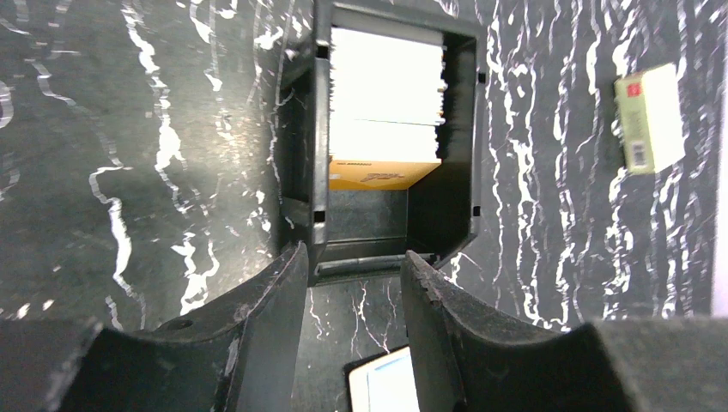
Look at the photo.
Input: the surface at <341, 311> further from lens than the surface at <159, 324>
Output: yes
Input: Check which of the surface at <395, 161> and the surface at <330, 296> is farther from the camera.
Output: the surface at <330, 296>
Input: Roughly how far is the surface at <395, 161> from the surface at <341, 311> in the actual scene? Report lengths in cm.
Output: 13.4 cm
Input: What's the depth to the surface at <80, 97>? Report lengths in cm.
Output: 21.9 cm
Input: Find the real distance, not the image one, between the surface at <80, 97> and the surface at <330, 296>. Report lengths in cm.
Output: 21.5 cm
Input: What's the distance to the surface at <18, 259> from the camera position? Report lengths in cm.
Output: 21.5 cm
